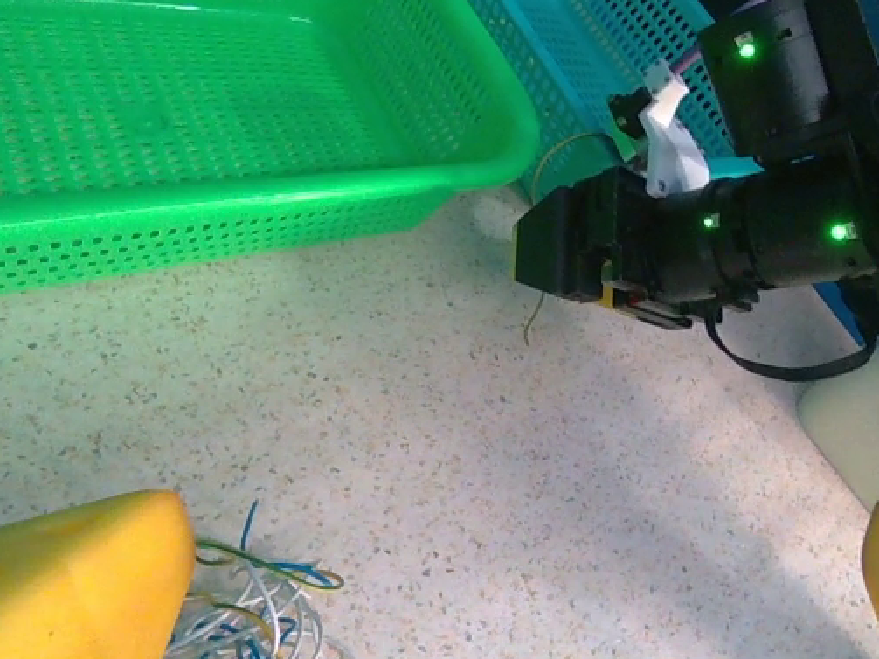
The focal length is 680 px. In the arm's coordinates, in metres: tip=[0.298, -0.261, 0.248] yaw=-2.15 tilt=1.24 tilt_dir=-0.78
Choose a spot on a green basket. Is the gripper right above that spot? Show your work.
Green basket: at (219, 60)
Going straight down, the gripper lands: below the image
Error right in the image: about -0.104 m
Error up in the image: about 0.356 m
Image right, in the arm's axes = (cos(yaw), sin(yaw)) = (cos(-2.15), sin(-2.15)) = (-0.547, -0.837)
Image up, in the arm's axes = (-sin(yaw), cos(yaw)) = (0.837, -0.547)
Move = error right * image right + error up * image up = -0.104 * (-0.547, -0.837) + 0.356 * (0.837, -0.547) = (0.355, -0.108) m
Goal = tip + move = (0.298, -0.261) + (0.355, -0.108) = (0.653, -0.369) m
Length of the move = sqrt(0.355^2 + (-0.108)^2) = 0.371 m
Lined up (within 0.02 m)? 0.371 >= 0.02, so no
